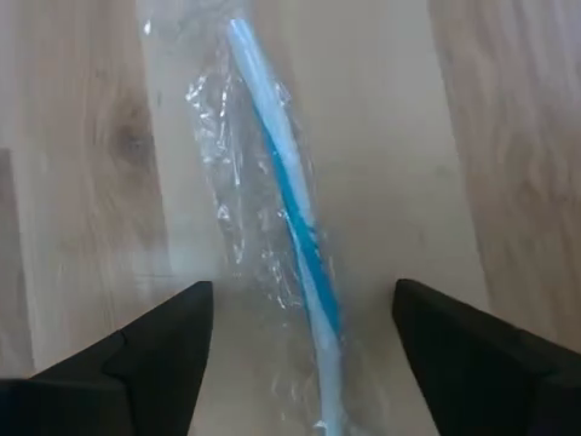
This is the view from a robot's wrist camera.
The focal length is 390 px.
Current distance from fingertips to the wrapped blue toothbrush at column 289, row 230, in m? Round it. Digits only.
0.02
